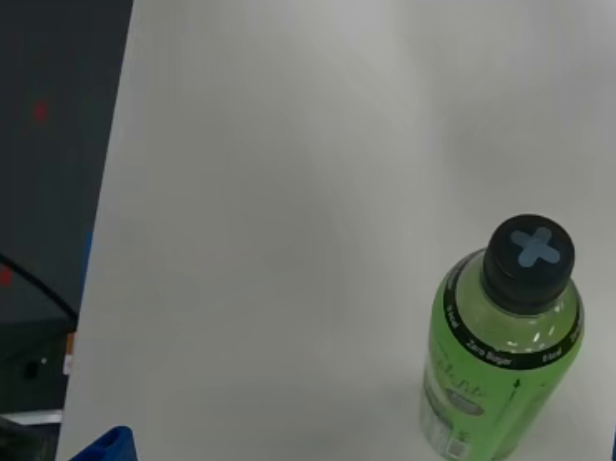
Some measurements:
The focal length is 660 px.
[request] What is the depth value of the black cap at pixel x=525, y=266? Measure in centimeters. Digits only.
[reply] 22.1
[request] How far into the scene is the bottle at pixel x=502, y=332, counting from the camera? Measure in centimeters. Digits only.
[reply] 24.4
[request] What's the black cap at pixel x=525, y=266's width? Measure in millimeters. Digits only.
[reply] 29
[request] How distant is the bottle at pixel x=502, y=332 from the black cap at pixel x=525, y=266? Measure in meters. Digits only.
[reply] 0.035
